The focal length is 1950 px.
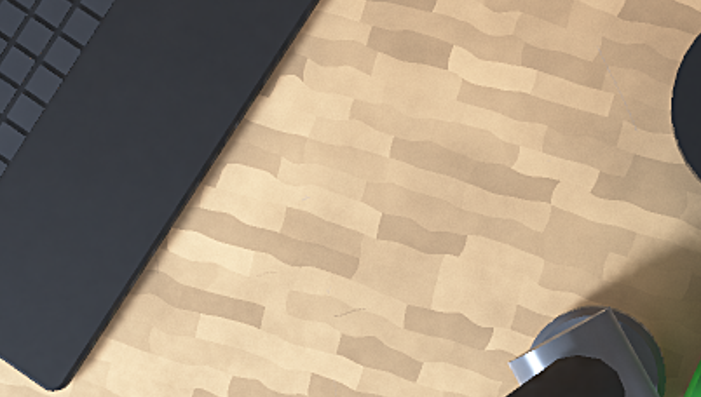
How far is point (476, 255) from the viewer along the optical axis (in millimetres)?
1057

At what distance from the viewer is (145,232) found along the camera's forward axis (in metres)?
1.074

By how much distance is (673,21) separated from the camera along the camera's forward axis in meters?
1.042

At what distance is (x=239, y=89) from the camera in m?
1.067

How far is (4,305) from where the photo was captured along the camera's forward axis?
1086 mm

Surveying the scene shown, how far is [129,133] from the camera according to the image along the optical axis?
1076 mm

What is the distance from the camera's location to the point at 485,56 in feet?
3.471
